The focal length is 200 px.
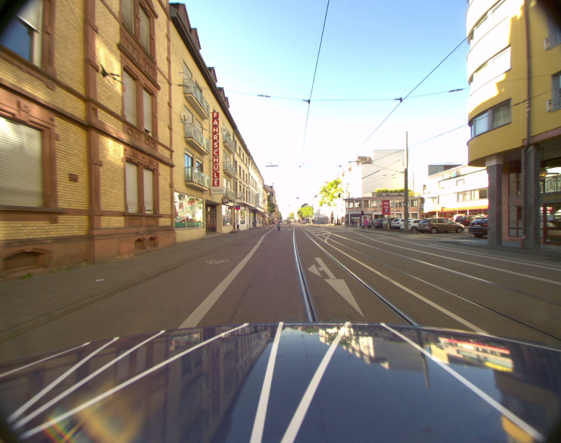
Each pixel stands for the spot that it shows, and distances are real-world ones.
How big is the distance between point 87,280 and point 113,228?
2.57 metres

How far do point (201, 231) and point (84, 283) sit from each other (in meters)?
10.2

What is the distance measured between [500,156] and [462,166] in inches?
1336

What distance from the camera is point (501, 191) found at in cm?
1297

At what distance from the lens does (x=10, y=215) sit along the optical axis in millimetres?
4577

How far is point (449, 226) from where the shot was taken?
1980 cm

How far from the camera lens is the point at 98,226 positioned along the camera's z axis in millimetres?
6693

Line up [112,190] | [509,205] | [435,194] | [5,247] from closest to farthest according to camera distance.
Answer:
[5,247], [112,190], [509,205], [435,194]

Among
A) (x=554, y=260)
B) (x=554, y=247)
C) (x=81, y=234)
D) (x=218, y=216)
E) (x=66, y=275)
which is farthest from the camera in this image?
(x=218, y=216)

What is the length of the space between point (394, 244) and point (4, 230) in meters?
16.3

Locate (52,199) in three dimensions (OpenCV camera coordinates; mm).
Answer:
(-6384, -665, 5492)

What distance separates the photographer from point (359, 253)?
1006 centimetres

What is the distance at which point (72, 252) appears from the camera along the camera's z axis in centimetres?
592

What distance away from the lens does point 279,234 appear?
2396 centimetres

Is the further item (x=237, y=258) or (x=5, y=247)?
(x=237, y=258)

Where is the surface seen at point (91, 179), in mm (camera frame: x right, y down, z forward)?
(-6247, -1441, 6459)

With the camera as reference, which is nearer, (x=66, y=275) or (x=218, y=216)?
(x=66, y=275)

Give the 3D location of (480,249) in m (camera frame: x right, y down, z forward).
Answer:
(11.19, 1.43, 11.11)

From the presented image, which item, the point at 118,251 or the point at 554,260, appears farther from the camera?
the point at 554,260

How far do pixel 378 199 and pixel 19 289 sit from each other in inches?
1910

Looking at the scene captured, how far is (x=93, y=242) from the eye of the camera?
6401mm

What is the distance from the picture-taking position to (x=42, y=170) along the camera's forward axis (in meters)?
5.34

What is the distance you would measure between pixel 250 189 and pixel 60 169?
31.5 metres
